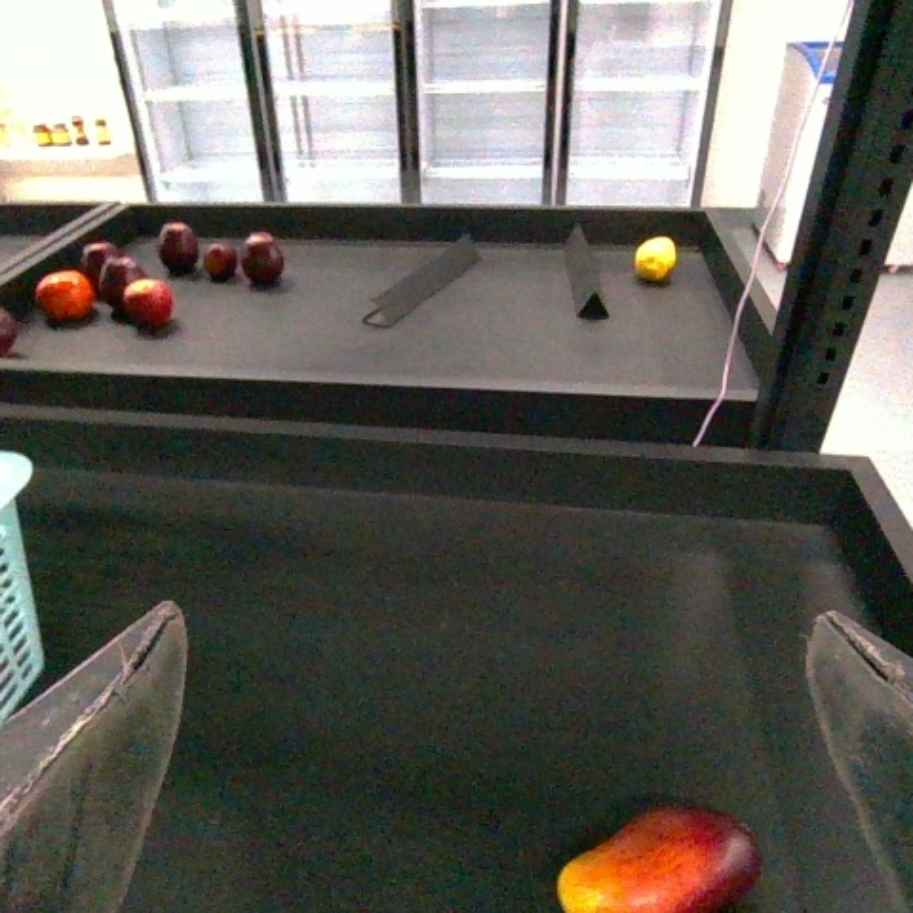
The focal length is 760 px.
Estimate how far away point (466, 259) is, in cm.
141.2
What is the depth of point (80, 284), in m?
1.24
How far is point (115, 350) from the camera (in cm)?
112.2
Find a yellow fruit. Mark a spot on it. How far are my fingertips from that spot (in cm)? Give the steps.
Where the fingertips would meet: pixel (493, 636), depth ≈ 10.0 cm
Yellow fruit: pixel (655, 257), depth ≈ 130.3 cm
Forward = object depth - fingertip depth = 130.3 - 10.0 = 120.3 cm
Right of the fingertips ≈ 37.3 cm
Down from the fingertips ≈ -38.2 cm
Distance = √(forward² + right² + down²) = √(120.3² + 37.3² + (-38.2)²) = 131.6 cm
